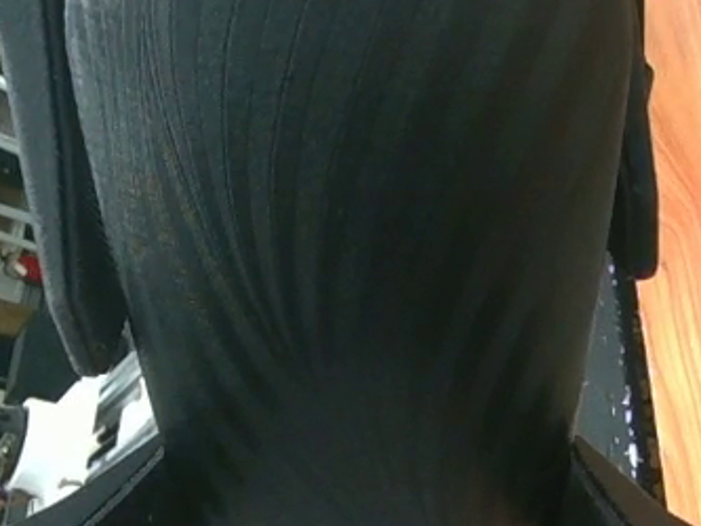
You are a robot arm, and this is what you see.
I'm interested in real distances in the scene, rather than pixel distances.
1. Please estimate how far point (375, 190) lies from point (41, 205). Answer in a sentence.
My estimate is 1.9 inches.
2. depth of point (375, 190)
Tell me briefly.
Somewhere near 3.7 inches.
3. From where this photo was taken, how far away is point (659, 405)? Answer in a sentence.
I'd estimate 15.2 inches.
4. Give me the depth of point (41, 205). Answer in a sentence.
Its depth is about 4.6 inches.
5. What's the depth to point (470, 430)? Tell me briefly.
4.3 inches.
